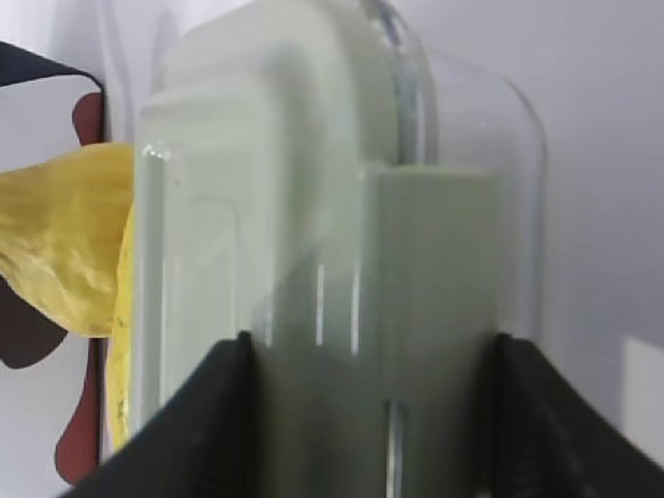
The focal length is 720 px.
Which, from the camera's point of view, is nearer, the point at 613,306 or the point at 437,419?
the point at 437,419

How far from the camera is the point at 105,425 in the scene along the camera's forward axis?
15.30 inches

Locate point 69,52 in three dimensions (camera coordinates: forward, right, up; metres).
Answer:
(0.428, -0.151, 0.114)

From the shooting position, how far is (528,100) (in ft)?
0.52

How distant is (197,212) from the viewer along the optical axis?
0.481 ft

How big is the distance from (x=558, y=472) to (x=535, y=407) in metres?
0.01

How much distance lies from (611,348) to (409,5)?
10.4 cm

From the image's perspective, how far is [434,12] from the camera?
184 mm

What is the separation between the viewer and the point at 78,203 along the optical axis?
0.840 ft

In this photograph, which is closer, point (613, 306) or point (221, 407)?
point (221, 407)

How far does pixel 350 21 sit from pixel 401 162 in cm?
2.6

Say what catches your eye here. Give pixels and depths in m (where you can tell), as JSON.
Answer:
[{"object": "banana", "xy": [119, 347]}, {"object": "pear", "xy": [44, 235], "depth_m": 0.254}, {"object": "lunch box", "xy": [303, 169], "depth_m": 0.113}]

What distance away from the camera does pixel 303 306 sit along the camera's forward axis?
4.38 inches

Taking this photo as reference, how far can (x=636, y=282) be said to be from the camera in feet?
0.46

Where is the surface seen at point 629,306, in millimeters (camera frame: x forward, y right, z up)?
(141, 59, -11)

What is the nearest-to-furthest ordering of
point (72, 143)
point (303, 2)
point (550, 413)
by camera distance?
1. point (550, 413)
2. point (303, 2)
3. point (72, 143)

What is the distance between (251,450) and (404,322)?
2.9 cm

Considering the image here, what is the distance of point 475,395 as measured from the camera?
108 millimetres
